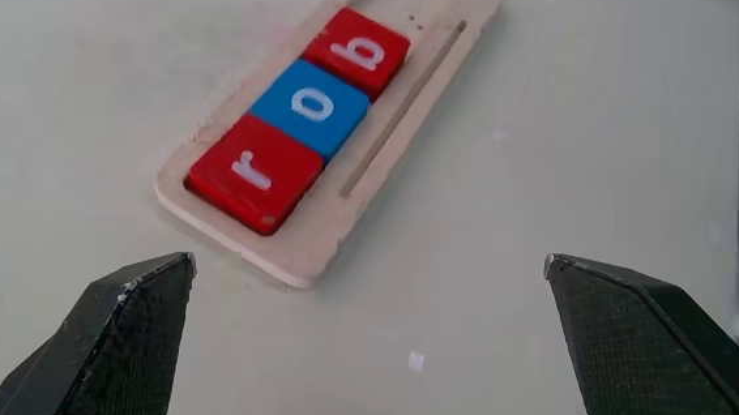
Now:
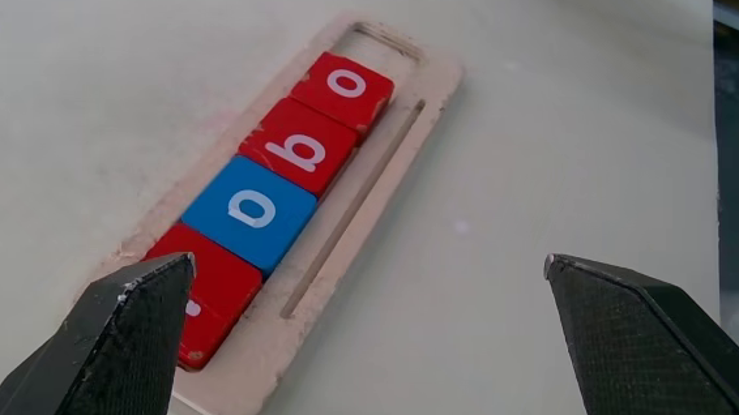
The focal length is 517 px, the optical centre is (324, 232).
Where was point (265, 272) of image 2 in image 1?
[326, 157]
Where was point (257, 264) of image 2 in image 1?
[319, 150]
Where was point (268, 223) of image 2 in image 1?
[327, 117]
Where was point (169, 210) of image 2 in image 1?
[238, 104]
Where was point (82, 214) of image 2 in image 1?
[160, 107]
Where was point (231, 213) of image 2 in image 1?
[294, 107]
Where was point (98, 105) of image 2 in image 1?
[168, 15]
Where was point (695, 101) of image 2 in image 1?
[727, 32]
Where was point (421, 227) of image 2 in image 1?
[462, 132]
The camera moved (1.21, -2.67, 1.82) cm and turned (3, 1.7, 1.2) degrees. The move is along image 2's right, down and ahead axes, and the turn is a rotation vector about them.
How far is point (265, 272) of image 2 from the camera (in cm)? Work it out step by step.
Match in image 1: (326, 157)
Lens distortion: small
Without the rotation = (326, 157) rotated by (-3, -1.7, -1.2) degrees = (309, 185)
Shift in y = 185 - 272 = -87 px
Pixels from centre = 185 - 232 = -47 px
Depth = (focal length * move down - pixels from centre * move ahead) / shift = (517 * (-2.67) - (-47) * 1.82) / (-87) = (-1380.39 - (-85.54)) / (-87) = -1294.85 / (-87) = 14.9 cm
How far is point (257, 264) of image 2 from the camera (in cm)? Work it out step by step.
Match in image 1: (319, 150)
Lens distortion: small
Without the rotation = (319, 150) rotated by (-3, -1.7, -1.2) degrees = (302, 178)
Shift in y = 178 - 264 = -86 px
Pixels from centre = 178 - 232 = -54 px
Depth = (focal length * move down - pixels from centre * move ahead) / shift = (517 * (-2.67) - (-54) * 1.82) / (-86) = (-1380.39 - (-98.28)) / (-86) = -1282.11 / (-86) = 14.9 cm
